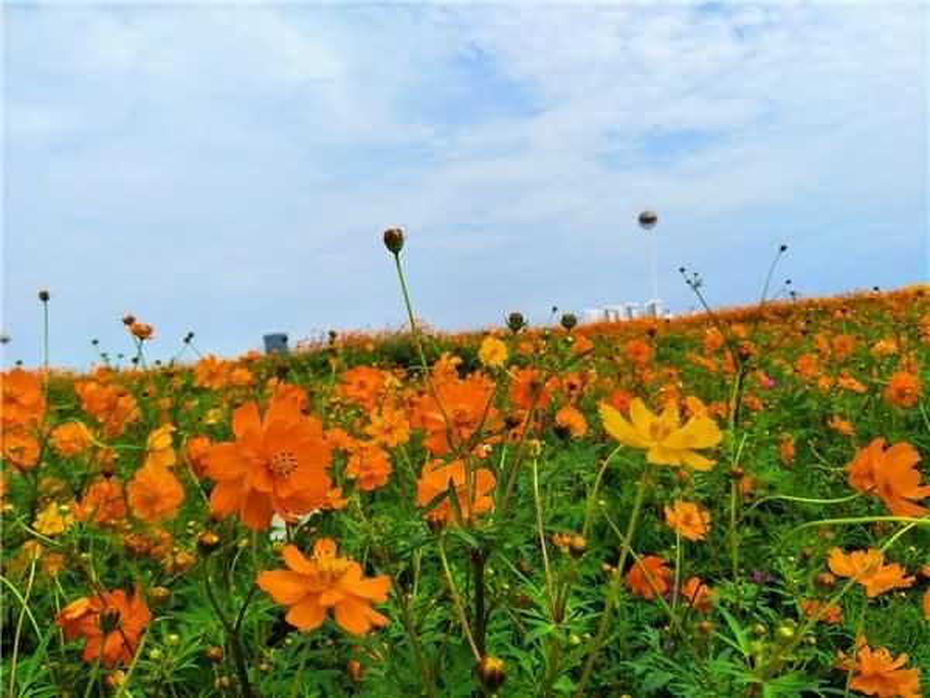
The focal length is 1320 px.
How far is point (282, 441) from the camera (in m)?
0.604
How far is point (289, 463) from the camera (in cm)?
60.6
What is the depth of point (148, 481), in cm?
95.5
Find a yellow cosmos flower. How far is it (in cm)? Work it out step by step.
Position in the image: (662, 435)
Edges: (600, 414), (716, 444)
Size in pixels = √((716 - 600)² + (444 - 414)²) = 120 px
Actual size ≈ 5.2 cm
Depth = focal length · actual size / size in pixels = 1320 · 5.2 / 120 = 57.2 cm
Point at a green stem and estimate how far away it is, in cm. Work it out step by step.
Position in the image: (458, 601)
Edges: (439, 537), (478, 661)
Size in pixels = √((478 - 439)² + (661 - 537)²) = 130 px
Actual size ≈ 5.8 cm
Depth = focal length · actual size / size in pixels = 1320 · 5.8 / 130 = 58.9 cm
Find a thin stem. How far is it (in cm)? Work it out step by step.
Position in the image: (420, 351)
Edges: (394, 253), (453, 445)
Size in pixels = √((453 - 394)² + (445 - 253)²) = 201 px
Actual size ≈ 10.4 cm
Depth = focal length · actual size / size in pixels = 1320 · 10.4 / 201 = 68.3 cm
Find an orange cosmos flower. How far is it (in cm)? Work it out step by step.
Position in the image: (270, 464)
Edges: (227, 515), (309, 418)
Size in pixels = √((309 - 227)² + (515 - 418)²) = 127 px
Actual size ≈ 5.9 cm
Depth = focal length · actual size / size in pixels = 1320 · 5.9 / 127 = 61.3 cm
